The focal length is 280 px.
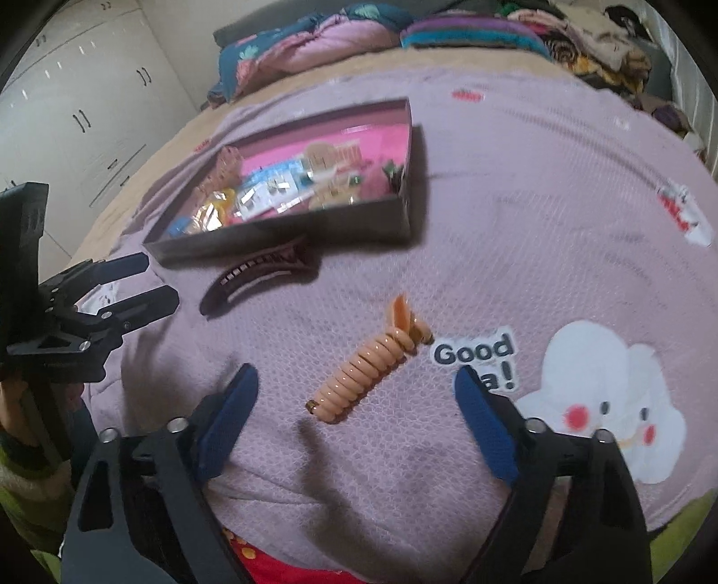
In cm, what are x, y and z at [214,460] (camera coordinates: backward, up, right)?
(-6.3, -4.9, -4.2)

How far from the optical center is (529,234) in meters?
0.16

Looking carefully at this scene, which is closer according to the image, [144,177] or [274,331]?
[274,331]

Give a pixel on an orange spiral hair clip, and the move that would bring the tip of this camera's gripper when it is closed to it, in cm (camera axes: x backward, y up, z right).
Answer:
[368,363], offset (-1.1, 0.1, 0.5)

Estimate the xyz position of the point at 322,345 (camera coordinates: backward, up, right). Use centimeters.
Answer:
(-16.7, -3.1, -2.1)

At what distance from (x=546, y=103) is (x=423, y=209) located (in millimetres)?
345

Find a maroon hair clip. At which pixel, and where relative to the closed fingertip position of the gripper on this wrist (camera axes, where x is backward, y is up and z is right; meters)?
[262,273], offset (-0.076, 0.053, -0.074)

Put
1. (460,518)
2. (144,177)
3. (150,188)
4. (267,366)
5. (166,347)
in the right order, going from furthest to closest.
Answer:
1. (144,177)
2. (150,188)
3. (166,347)
4. (267,366)
5. (460,518)

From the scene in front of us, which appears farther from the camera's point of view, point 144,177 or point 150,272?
point 144,177

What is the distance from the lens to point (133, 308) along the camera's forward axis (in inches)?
4.58

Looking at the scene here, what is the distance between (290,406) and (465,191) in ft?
0.67

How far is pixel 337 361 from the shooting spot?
0.16 meters

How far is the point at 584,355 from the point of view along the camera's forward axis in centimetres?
11.1

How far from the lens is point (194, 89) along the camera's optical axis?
72.31 inches

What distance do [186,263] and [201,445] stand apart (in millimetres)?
259

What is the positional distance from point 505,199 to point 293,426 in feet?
0.72

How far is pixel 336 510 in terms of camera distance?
116 millimetres

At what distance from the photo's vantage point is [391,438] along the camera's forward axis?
0.404 ft

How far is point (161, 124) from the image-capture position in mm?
1721
